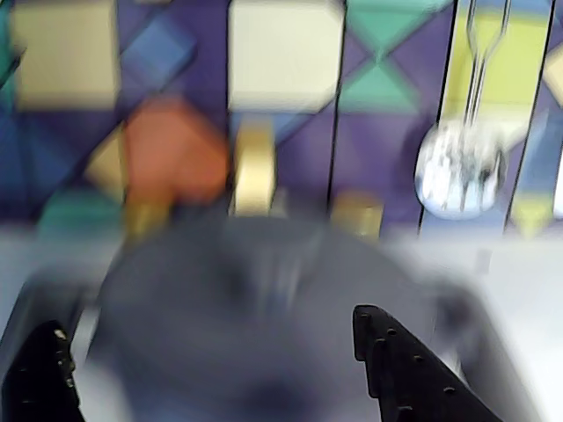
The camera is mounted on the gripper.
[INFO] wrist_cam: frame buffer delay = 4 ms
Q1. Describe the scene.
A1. A blurry, dark gray rounded object fills the middle of the view, with two black gripper fingers at the lower edge. Behind it is a wall with a colorful geometric pattern in purple, green, orange, cream and yellow. A shiny silver utensil hangs against the wall on the right.

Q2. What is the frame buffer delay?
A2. The frame buffer delay is 4 ms.

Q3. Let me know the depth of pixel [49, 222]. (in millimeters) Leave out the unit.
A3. 317

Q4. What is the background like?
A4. The background is a wall covered in a colorful geometric pattern.

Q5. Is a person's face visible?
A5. No, there isn't one.

